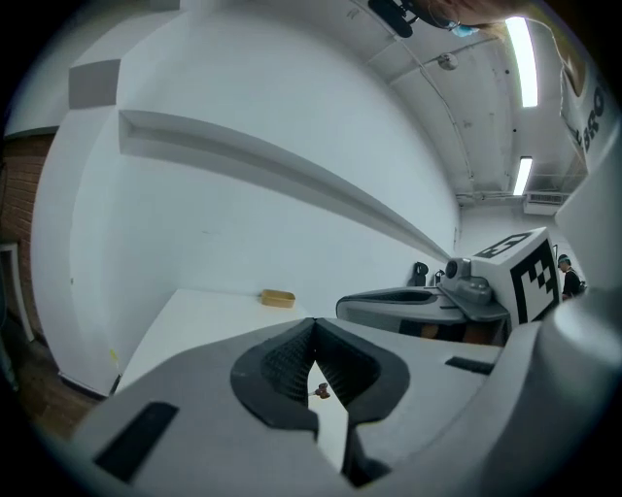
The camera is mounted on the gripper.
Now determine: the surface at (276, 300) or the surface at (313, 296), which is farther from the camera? the surface at (313, 296)
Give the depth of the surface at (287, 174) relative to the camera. about 77.5 cm
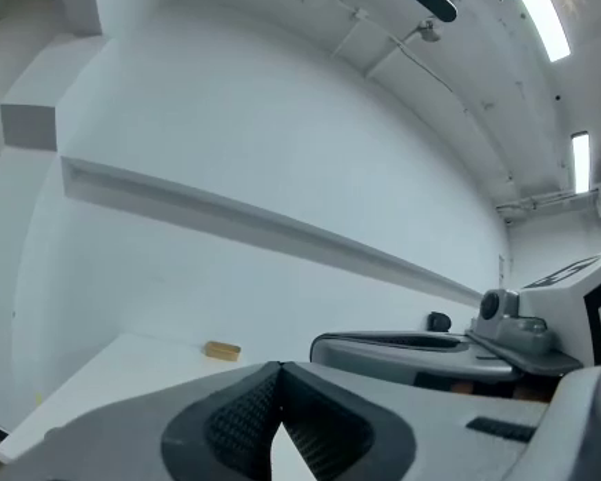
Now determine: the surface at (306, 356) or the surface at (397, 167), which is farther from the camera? the surface at (397, 167)
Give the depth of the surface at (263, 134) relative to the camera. about 108.0 cm
